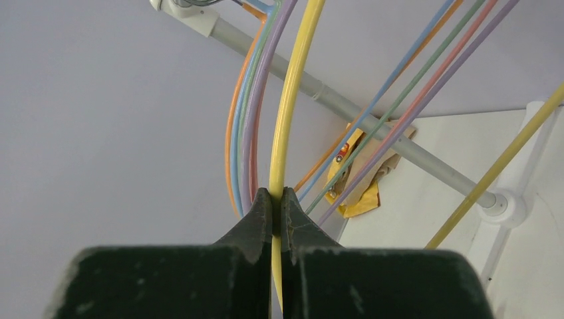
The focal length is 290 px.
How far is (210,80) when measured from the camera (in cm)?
69.6

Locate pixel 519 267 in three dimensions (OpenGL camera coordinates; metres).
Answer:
(0.338, -0.151, -0.403)

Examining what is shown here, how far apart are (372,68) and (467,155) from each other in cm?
25.3

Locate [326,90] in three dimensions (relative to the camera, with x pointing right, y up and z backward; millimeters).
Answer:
(50, 77, -317)

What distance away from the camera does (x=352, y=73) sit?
655mm

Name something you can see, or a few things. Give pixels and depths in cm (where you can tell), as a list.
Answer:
- yellow hanger (292, 100)
- rail (346, 109): 32.6 cm

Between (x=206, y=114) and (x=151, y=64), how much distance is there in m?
0.16

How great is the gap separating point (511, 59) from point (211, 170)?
61.2cm

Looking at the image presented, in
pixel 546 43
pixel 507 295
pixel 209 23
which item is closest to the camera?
pixel 209 23

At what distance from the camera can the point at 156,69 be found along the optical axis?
0.65 metres

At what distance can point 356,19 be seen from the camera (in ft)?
1.57

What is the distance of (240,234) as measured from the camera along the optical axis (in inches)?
3.40

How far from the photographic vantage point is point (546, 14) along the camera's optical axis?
0.33 metres

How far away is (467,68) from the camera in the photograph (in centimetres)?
47.1

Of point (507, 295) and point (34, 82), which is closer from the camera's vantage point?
point (507, 295)

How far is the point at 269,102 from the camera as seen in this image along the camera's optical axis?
751 mm

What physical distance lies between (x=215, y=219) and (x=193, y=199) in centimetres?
7.6

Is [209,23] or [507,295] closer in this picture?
[209,23]
